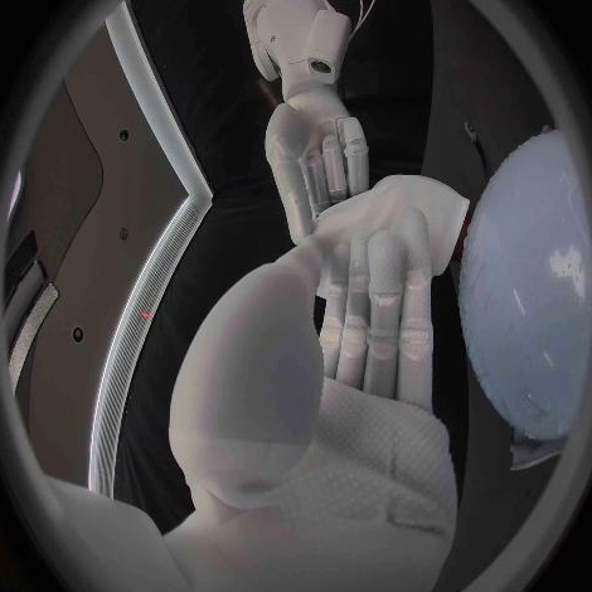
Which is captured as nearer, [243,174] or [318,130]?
[318,130]

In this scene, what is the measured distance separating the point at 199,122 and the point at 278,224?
36.08 inches

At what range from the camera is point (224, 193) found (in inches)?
51.88

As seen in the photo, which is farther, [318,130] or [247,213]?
[247,213]

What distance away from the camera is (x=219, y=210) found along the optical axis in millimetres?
1236

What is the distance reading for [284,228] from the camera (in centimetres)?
91.3

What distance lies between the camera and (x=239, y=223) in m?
1.07

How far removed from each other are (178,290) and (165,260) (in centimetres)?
23.0

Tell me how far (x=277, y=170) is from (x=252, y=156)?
3.875 feet

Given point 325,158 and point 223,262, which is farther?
point 223,262

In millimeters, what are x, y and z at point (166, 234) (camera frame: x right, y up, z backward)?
(-950, 359, -1023)

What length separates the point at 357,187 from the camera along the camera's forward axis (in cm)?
13.9

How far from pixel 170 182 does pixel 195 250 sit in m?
0.48

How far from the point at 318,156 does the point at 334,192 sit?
32 millimetres

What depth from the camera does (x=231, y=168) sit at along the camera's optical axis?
1134mm

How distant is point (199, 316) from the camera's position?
2.818 ft

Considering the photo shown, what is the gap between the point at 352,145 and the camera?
122 millimetres

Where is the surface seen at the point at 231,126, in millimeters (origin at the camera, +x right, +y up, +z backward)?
(-439, 905, -885)

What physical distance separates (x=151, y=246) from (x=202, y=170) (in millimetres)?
654

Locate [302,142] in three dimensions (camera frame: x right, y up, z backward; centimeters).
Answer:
(0.6, 11.1, -13.1)

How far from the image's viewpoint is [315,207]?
160 millimetres
